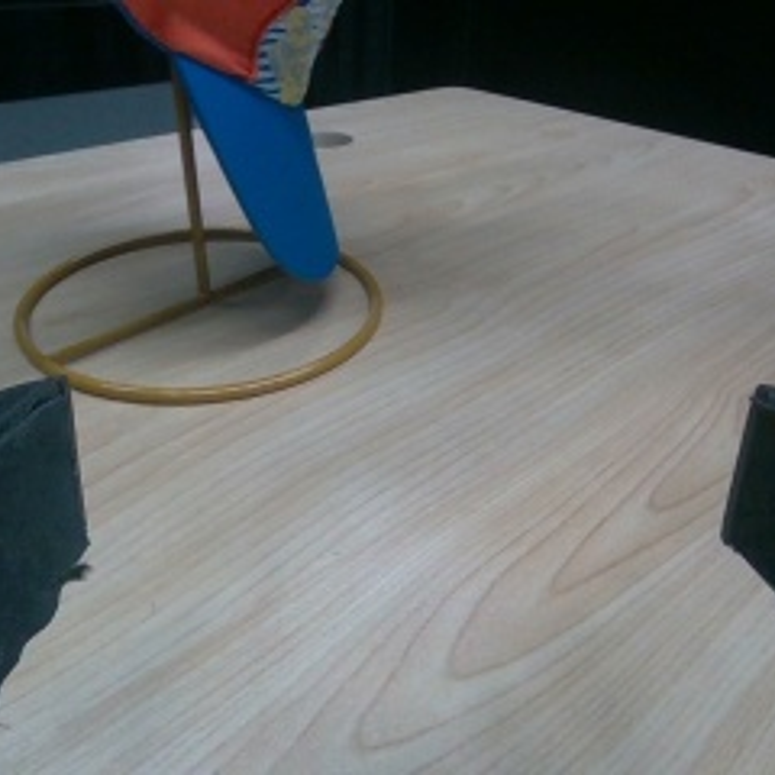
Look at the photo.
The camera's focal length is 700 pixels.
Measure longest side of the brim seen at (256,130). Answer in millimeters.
about 80 mm
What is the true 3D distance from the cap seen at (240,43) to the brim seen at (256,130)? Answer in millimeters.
about 28 mm
